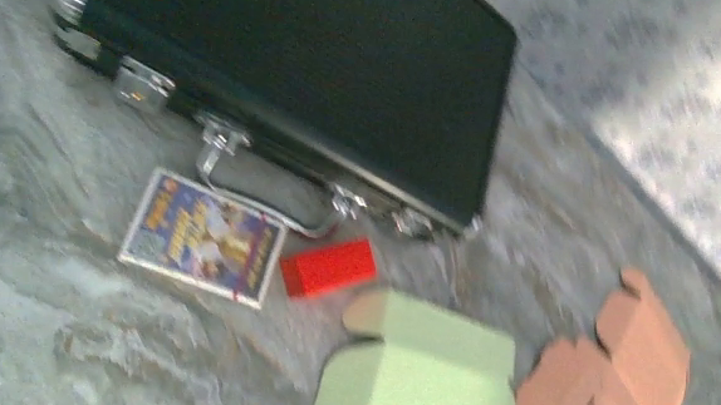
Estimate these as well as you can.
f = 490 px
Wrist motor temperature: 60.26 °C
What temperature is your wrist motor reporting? My wrist motor is reporting 60.26 °C.
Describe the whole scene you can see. A closed black case with metal latches and a handle lies on a grey, marbled surface. Near its handle are a small, colourful picture card or flat case and a red block. A pale green piece and a salmon-orange piece, which look like gripper jaws, show at the lower edge of the slightly blurry view.
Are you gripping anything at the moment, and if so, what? No, I don't appear to be gripping anything.
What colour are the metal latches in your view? Silver
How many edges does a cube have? Twelve edges
Teleop here, how wide is the small picture card at column 202, row 237 so I can set the jaws? Roughly is fine. Don't use digits. six centimetres
